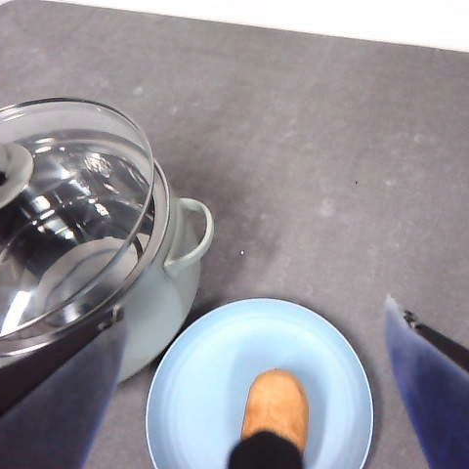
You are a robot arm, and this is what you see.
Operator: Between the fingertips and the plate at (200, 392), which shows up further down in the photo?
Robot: the plate at (200, 392)
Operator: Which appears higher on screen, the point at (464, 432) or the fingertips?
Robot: the fingertips
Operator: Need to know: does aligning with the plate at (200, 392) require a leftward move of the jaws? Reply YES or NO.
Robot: YES
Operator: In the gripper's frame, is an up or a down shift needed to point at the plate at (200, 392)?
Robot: down
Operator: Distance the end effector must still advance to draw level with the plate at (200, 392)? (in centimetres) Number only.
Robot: 22.0
